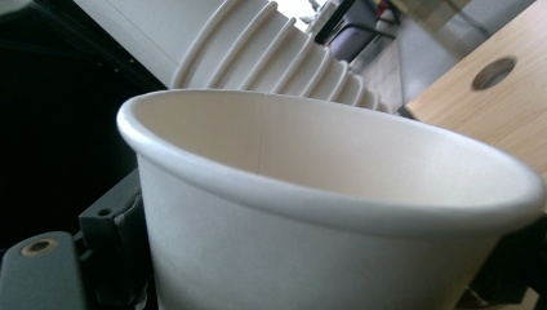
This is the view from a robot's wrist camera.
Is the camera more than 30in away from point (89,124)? Yes
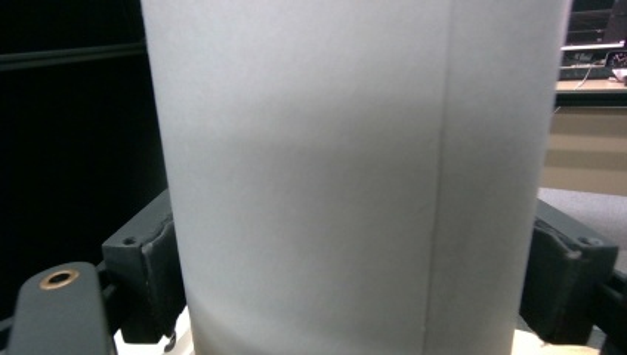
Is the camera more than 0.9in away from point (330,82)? Yes
